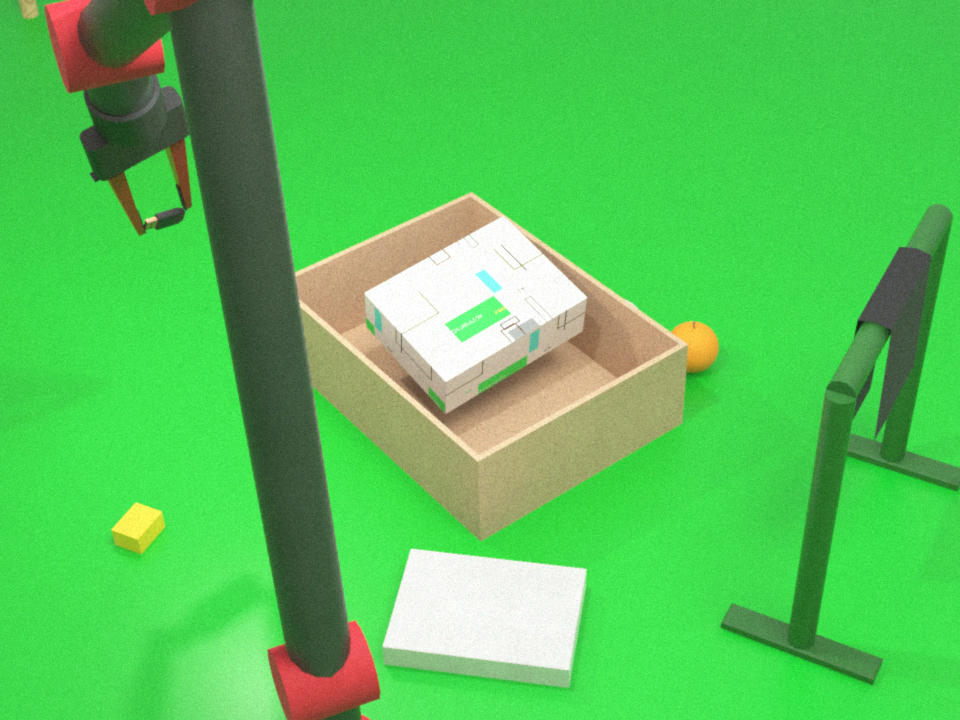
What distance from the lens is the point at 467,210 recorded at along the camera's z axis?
2016 millimetres

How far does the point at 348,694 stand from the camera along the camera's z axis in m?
1.365

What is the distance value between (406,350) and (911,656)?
0.638 meters

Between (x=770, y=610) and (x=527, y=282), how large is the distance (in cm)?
47.2

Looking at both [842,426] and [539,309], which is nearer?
[842,426]

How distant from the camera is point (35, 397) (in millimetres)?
1912

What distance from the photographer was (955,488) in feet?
5.719

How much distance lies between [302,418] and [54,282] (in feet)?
3.272

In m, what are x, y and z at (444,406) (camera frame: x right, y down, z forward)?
(-0.040, 0.053, 1.774)

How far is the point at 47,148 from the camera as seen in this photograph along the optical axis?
234.8 centimetres

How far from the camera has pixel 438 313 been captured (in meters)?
1.792

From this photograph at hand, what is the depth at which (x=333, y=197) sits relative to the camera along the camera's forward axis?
222.7 centimetres

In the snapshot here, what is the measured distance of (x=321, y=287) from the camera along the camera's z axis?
192.2 centimetres

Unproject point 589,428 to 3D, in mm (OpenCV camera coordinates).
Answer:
(121, 75, 1729)

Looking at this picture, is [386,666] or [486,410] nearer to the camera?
[386,666]

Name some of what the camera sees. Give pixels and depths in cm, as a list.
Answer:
- box (474,313): 179.4 cm
- block (138,528): 170.4 cm

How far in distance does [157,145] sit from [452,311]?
46.2 centimetres

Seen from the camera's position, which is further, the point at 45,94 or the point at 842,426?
the point at 45,94
